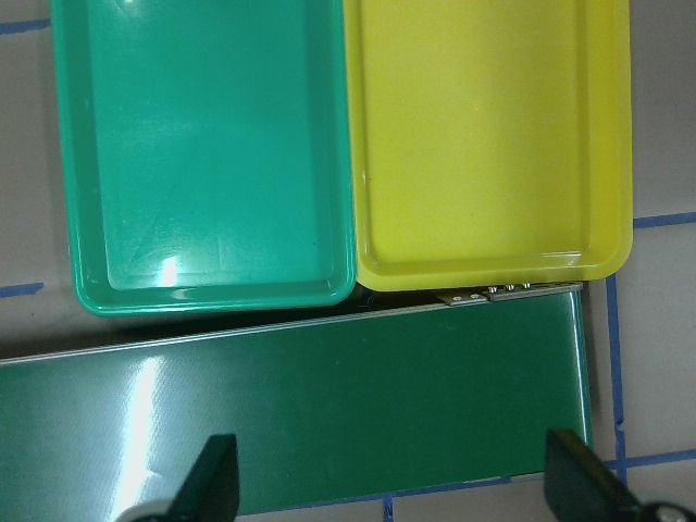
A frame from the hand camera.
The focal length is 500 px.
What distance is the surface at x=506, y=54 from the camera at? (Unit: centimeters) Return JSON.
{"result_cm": 47.4}
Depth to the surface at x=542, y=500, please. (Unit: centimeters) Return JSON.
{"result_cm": 49.8}
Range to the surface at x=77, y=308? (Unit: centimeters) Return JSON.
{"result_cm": 47.0}
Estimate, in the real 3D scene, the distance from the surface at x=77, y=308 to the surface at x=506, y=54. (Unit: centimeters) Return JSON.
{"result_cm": 46.8}
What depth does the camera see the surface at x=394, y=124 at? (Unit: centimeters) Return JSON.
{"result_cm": 47.2}
